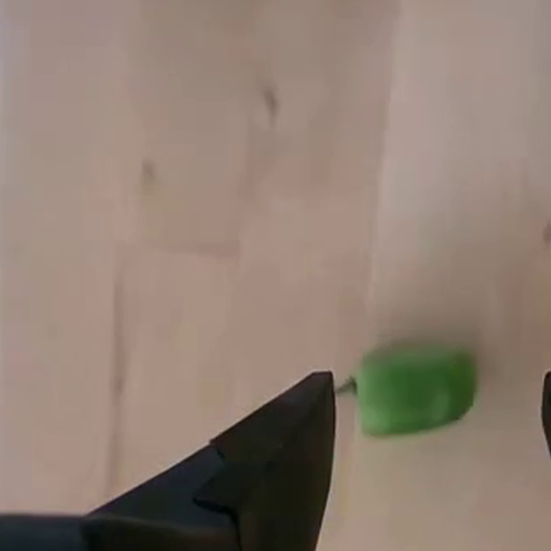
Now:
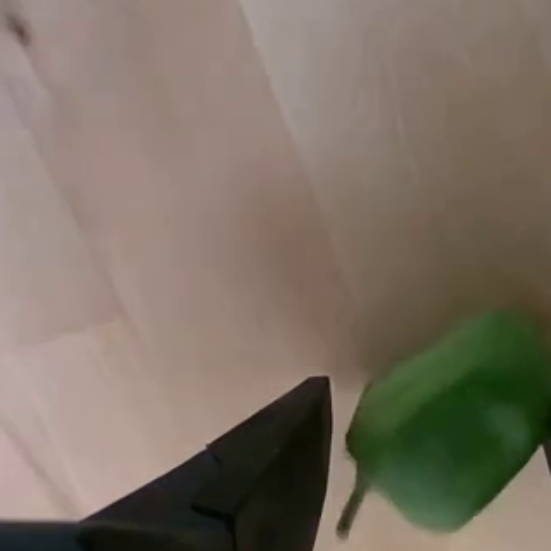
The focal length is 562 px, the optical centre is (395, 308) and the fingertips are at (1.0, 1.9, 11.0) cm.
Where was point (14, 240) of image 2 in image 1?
[199, 191]
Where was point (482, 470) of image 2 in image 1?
[415, 414]
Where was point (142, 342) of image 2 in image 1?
[236, 278]
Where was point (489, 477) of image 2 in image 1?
[415, 419]
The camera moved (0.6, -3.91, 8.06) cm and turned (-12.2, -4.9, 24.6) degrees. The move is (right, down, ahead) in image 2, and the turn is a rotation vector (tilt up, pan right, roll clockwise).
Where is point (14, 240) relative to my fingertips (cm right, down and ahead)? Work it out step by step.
Same point in image 1: (199, 191)
Lens distortion: small
Without the rotation = (199, 191) rotated by (12.2, 4.9, -24.6) degrees = (185, 155)
Disparity in x = 185 - 14 = 171 px
Pixels from centre = 185 - 395 = -210 px
Depth = (focal length · move right - pixels from centre · move ahead) / disparity = (562 · 0.6 - (-210) · 8.06) / 171 = (337.2 - (-1692.6)) / 171 = 2029.8 / 171 = 11.9 cm
Right of the camera = (x - centre x) · depth / focal length = (14 - 395) · 11.9 / 562 = -8.1 cm
Down from the camera = (y - centre y) · depth / focal length = (240 - 308) · 11.9 / 562 = -1.4 cm
From the fingertips = (right, down, depth) - fingertips = (-8.1, -1.4, 11.9) - (1.0, 1.9, 11.0) = (-9.1, -3.3, 0.9) cm
Is that point where the fingertips would close? no
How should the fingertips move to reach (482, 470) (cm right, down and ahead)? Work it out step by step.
Same point in image 1: (415, 414)
Lens distortion: small
Without the rotation = (415, 414) rotated by (12.2, 4.9, -24.6) degrees = (478, 269)
Disparity in y = 269 - 470 = -201 px
Pixels from centre = 269 - 308 = -39 px
Depth = (focal length · move down - pixels from centre · move ahead) / disparity = (562 · (-3.91) - (-39) · 8.06) / (-201) = (-2197.42 - (-314.34)) / (-201) = -1883.08 / (-201) = 9.4 cm
Right of the camera = (x - centre x) · depth / focal length = (482 - 395) · 9.4 / 562 = 1.5 cm
Down from the camera = (y - centre y) · depth / focal length = (470 - 308) · 9.4 / 562 = 2.7 cm
From the fingertips = (right, down, depth) - fingertips = (1.5, 2.7, 9.4) - (1.0, 1.9, 11.0) = (0.5, 0.8, -1.6) cm
Is that point where the fingertips would close? yes
